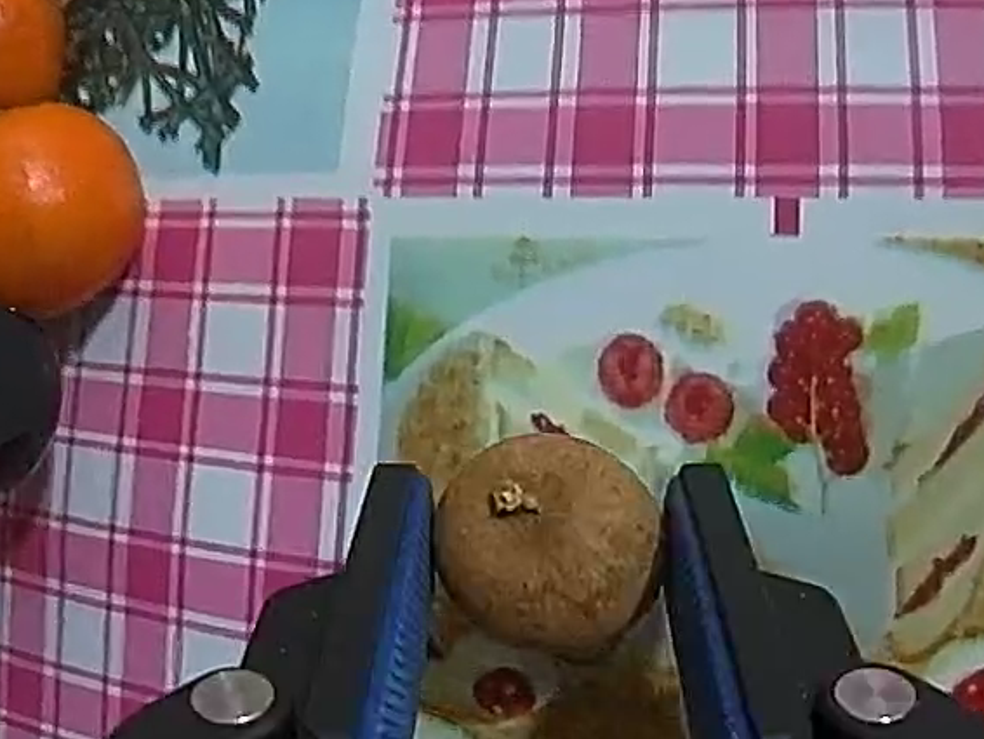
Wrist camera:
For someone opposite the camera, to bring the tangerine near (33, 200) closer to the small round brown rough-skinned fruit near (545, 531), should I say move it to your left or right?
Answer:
left
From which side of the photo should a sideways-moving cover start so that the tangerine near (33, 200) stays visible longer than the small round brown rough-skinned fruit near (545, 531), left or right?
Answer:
right
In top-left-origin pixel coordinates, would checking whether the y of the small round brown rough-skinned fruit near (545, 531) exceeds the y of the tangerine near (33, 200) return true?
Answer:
yes
